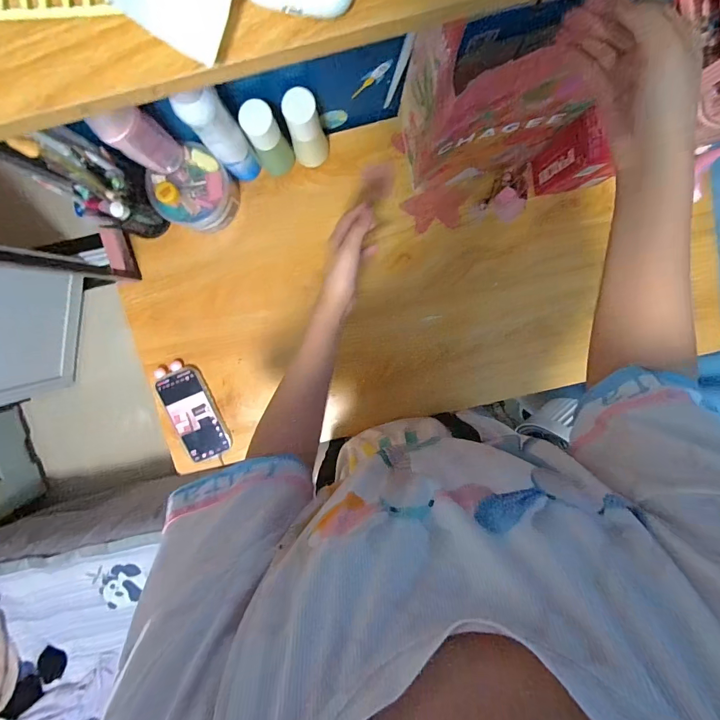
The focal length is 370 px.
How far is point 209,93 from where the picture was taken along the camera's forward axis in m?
0.429

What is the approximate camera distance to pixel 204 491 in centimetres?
36.2

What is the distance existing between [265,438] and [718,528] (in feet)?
1.187

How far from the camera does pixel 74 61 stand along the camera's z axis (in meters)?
0.184

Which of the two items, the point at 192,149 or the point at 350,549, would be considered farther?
the point at 192,149

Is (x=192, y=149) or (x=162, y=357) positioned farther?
(x=162, y=357)

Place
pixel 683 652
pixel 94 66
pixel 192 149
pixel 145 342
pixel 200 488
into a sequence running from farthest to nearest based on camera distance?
1. pixel 145 342
2. pixel 192 149
3. pixel 200 488
4. pixel 94 66
5. pixel 683 652

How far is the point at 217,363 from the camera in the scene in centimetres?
68.7

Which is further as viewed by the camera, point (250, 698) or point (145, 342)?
point (145, 342)

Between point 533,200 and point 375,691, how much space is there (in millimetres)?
655

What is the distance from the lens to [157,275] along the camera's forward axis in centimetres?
65.8

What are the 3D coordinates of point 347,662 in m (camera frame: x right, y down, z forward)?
(-0.006, 0.141, 0.173)

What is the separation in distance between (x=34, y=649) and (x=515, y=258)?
2006 mm

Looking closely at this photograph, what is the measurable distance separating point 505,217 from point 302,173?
352mm

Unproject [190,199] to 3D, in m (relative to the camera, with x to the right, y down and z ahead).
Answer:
(-0.268, -0.254, 0.588)

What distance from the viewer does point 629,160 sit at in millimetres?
295

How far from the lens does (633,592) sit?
0.174 metres

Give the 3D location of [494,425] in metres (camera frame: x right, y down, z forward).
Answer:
(0.210, 0.102, 0.581)

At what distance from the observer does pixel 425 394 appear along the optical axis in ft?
2.351

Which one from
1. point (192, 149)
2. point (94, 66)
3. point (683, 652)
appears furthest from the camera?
point (192, 149)

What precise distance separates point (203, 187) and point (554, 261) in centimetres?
58.4

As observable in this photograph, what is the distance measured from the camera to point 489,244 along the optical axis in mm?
642

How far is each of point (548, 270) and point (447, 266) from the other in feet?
0.543
